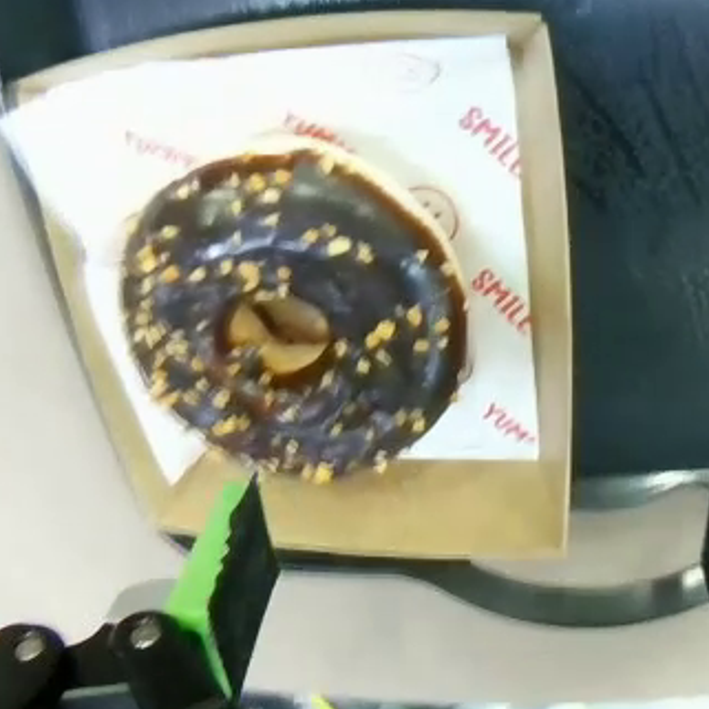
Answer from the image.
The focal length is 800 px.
I'm about to grab the donut. How wide is it?
a. 8.9 centimetres
b. 51.4 centimetres
c. 16.0 centimetres
d. 28.7 centimetres
a
